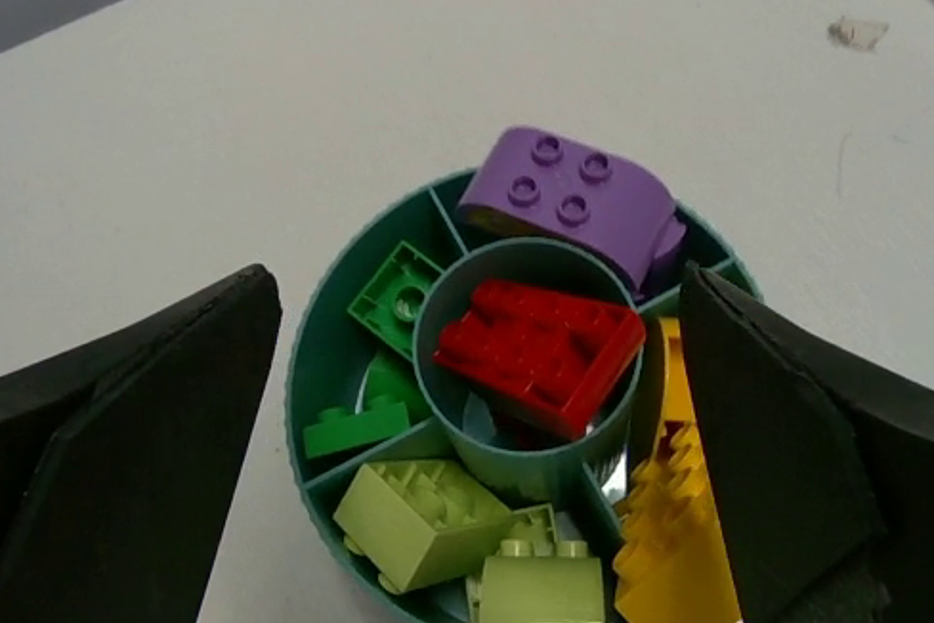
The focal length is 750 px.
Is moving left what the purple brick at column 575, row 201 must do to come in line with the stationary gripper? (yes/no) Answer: yes
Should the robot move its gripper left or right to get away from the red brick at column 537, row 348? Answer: left
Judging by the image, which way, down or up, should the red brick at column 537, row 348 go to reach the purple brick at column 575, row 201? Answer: up
